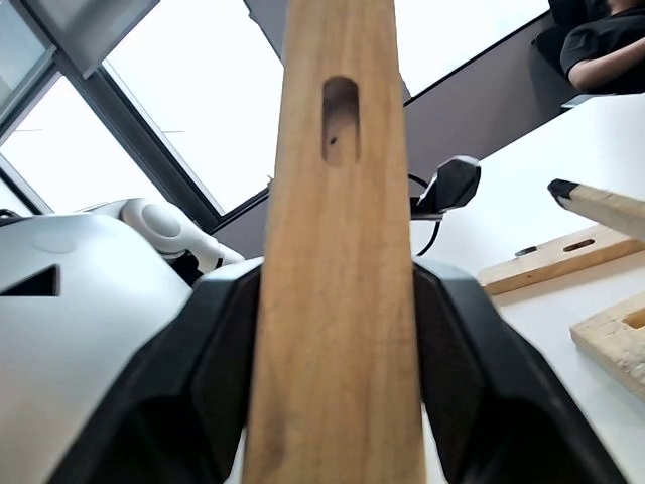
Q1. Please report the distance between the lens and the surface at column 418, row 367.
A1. around 3.0in

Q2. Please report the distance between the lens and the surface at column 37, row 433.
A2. around 4.7in

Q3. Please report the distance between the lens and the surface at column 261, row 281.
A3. around 3.3in

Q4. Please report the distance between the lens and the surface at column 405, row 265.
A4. around 3.2in

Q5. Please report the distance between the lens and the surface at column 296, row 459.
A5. around 2.7in

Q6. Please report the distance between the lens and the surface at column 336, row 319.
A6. around 3.1in

